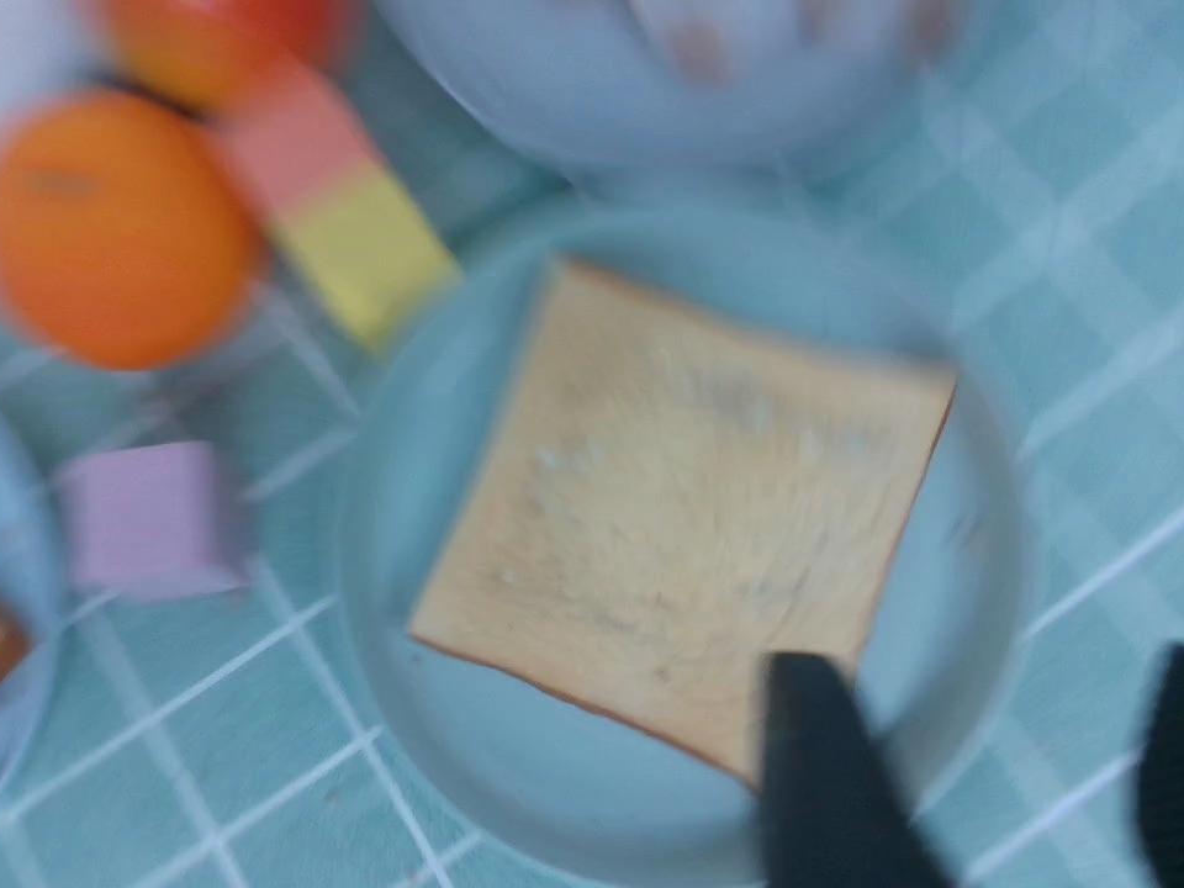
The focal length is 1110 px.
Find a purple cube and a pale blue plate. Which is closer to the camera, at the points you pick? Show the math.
Purple cube: pixel (148, 519), depth ≈ 29.3 cm
Pale blue plate: pixel (30, 544), depth ≈ 32.8 cm
Compare the depths: 29.3 < 32.8
Closer: purple cube
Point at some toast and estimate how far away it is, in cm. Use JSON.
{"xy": [678, 519], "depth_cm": 27.4}
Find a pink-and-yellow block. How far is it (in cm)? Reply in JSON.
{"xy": [339, 204], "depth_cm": 30.3}
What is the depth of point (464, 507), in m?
0.30
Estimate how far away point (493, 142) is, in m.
0.34
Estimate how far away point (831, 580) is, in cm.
27.1
